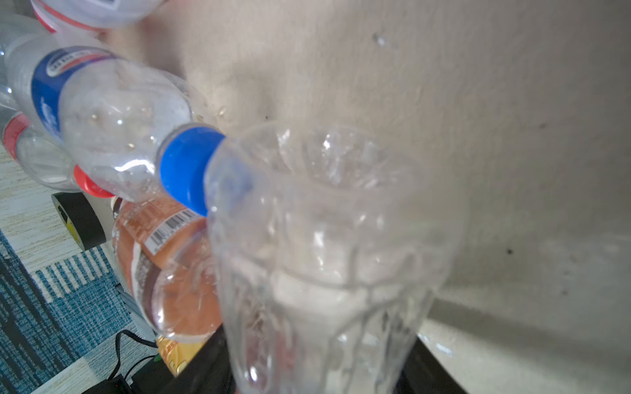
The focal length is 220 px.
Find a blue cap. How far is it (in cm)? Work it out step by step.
Position in the image: (187, 155)
Edges: (180, 202), (198, 124)
Span in the image = √((198 − 180)² + (202 − 124)²) = 80 px
Actual span ≈ 2.8 cm
Distance from the camera = focal length × actual span / span in the image = 220 × 2.8 / 80 = 7.7 cm
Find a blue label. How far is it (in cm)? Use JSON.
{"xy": [64, 60], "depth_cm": 9.7}
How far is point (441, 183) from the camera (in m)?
0.074
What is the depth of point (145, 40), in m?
0.130
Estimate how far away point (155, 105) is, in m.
0.087
